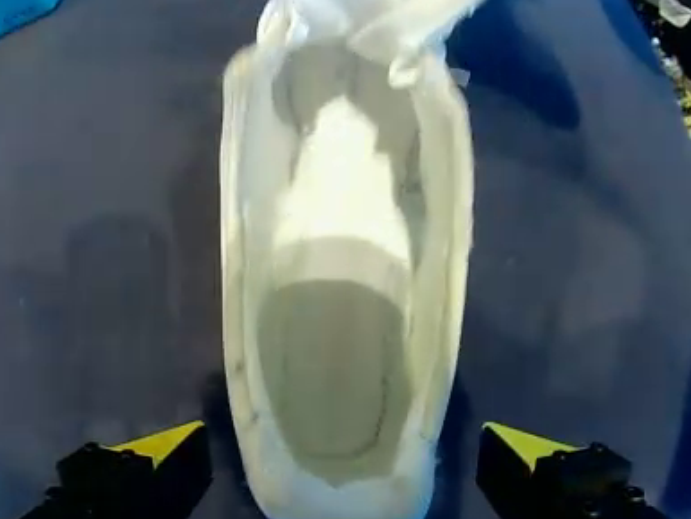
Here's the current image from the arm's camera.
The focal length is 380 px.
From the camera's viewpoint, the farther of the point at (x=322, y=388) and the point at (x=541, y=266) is the point at (x=541, y=266).
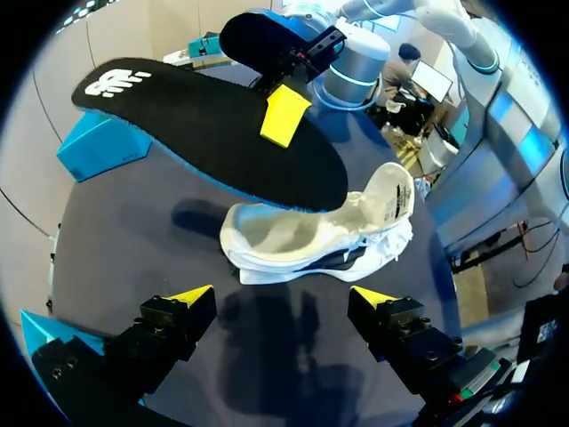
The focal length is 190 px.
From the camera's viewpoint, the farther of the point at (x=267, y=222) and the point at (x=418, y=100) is the point at (x=418, y=100).
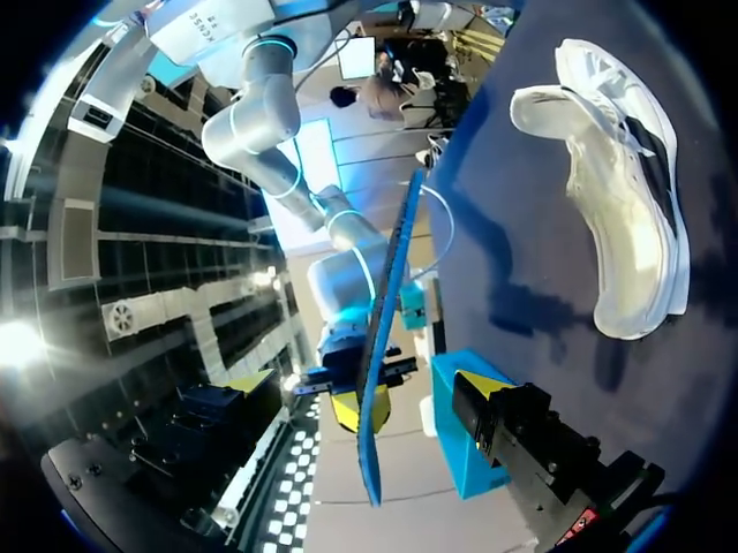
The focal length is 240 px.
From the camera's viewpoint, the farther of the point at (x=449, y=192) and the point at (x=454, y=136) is the point at (x=449, y=192).
